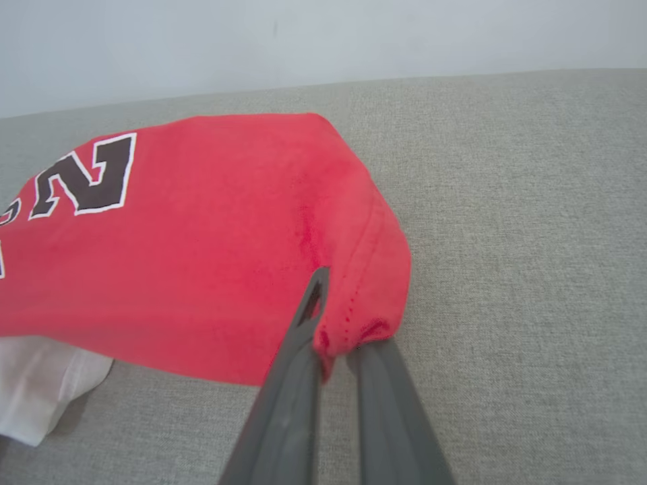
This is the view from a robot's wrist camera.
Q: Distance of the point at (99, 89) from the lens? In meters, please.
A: 0.586
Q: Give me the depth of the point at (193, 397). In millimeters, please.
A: 167
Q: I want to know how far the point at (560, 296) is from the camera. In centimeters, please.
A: 16.0
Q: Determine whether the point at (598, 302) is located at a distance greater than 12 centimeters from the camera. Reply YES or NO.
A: YES.
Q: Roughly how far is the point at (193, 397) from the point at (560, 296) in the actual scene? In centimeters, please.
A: 19.8
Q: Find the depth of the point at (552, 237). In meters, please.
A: 0.182
